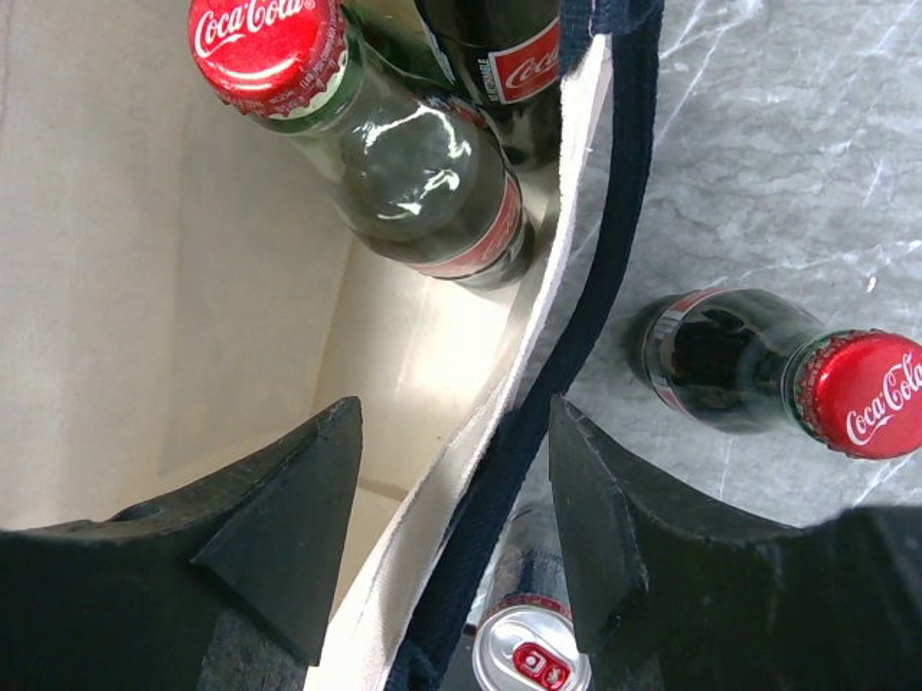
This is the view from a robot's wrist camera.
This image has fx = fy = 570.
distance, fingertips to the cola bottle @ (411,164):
7 centimeters
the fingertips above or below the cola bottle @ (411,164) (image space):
below
